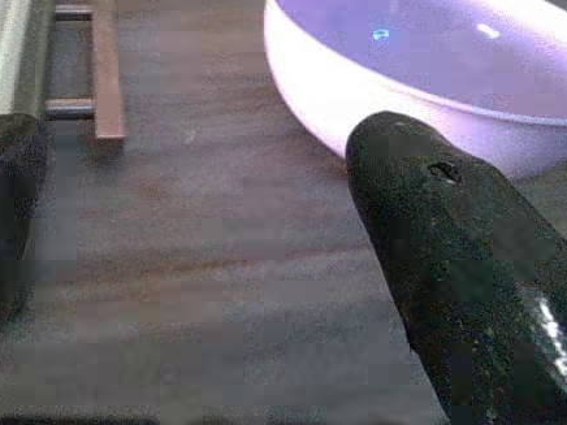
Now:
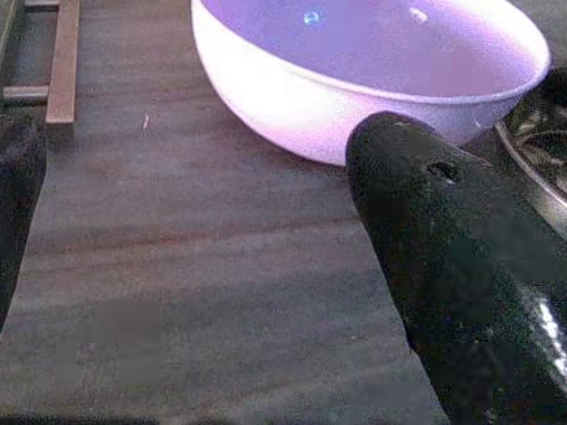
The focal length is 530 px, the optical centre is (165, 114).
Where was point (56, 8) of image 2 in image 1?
[87, 17]
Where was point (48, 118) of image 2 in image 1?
[99, 134]
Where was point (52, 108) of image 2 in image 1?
[101, 123]
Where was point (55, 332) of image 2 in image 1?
[125, 364]
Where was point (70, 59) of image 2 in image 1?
[110, 70]
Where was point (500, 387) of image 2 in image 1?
on the gripper
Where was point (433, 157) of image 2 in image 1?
on the gripper
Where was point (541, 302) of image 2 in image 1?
on the gripper
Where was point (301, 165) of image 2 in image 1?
hidden
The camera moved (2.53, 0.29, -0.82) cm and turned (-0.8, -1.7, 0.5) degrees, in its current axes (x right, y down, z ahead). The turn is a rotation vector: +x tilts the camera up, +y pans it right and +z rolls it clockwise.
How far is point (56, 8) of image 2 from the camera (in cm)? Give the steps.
In image 1: (87, 17)
Lens distortion: small
Corrected for the turn = (87, 17) rotated by (0.8, 1.7, -0.5) degrees = (102, 10)
Disparity in x = 102 - 56 = 46 px
Pixels from centre = 102 - 165 = -63 px
Depth = (focal length × move right - pixels from centre × move ahead) / disparity = (530 × 2.53 - (-63) × (-0.82)) / 46 = (1340.9 - 51.66) / 46 = 1289.24 / 46 = 28.0 cm
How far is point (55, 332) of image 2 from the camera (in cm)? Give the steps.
In image 1: (125, 364)
Lens distortion: small
Corrected for the turn = (125, 364) rotated by (0.8, 1.7, -0.5) degrees = (143, 355)
Disparity in x = 143 - 55 = 88 px
Pixels from centre = 143 - 165 = -22 px
Depth = (focal length × move right - pixels from centre × move ahead) / disparity = (530 × 2.53 - (-22) × (-0.82)) / 88 = (1340.9 - 18.04) / 88 = 1322.86 / 88 = 15.0 cm
